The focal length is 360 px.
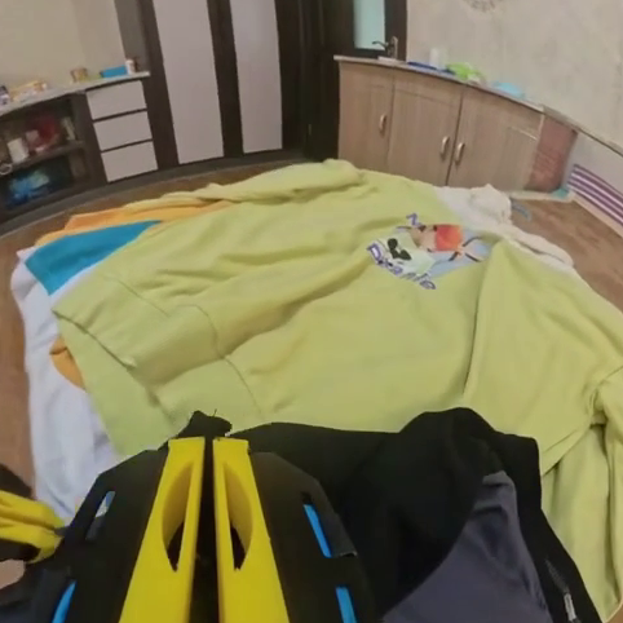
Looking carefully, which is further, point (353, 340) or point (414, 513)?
point (353, 340)

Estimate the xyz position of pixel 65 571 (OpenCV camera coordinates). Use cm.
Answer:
(-4.8, 5.0, 4.7)

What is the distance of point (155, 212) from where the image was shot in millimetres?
569

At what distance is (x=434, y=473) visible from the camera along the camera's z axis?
231 mm

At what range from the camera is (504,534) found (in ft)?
0.786

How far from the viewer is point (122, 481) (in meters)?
0.076

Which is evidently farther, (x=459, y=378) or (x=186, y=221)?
(x=186, y=221)

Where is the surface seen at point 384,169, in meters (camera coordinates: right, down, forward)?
(0.443, -0.815, 2.127)

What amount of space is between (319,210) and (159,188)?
2468 mm

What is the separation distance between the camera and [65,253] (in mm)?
482

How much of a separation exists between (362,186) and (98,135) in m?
2.489

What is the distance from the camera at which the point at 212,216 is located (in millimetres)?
556

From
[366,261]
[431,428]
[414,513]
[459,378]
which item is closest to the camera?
[414,513]

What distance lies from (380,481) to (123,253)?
42.4 centimetres

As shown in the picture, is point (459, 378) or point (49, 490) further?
point (459, 378)

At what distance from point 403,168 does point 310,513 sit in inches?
85.44

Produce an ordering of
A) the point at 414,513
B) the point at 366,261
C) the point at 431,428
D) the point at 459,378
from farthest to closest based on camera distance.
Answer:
1. the point at 366,261
2. the point at 459,378
3. the point at 431,428
4. the point at 414,513

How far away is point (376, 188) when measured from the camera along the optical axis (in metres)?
0.720

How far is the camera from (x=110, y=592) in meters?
0.046

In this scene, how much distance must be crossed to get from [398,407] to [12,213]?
116.48 inches

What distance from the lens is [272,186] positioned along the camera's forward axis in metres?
0.652

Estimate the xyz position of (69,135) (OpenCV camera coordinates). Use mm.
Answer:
(-1633, -1494, 2302)

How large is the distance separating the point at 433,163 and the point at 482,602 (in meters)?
1.975
